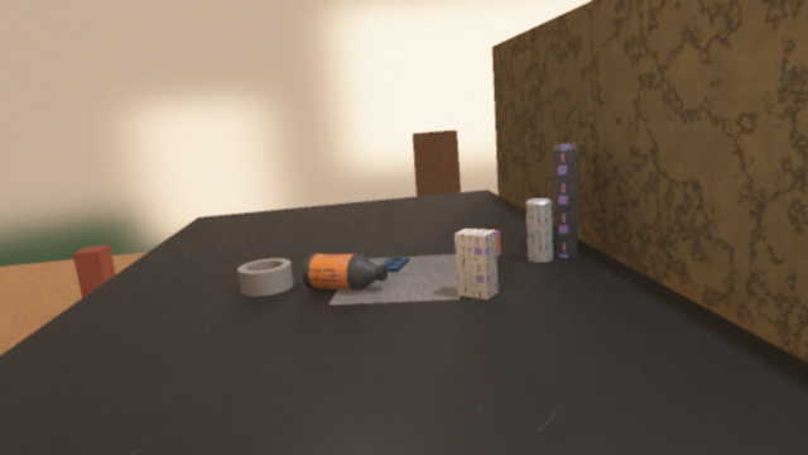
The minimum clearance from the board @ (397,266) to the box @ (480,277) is 19.7 cm.
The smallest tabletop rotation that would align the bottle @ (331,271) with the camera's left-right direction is 20°.
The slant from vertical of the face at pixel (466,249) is 0°.
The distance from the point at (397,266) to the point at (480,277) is 27.4 cm.
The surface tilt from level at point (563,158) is 90°.
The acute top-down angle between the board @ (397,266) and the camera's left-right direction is 74°.
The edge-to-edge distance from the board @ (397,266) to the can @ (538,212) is 27.0 cm.
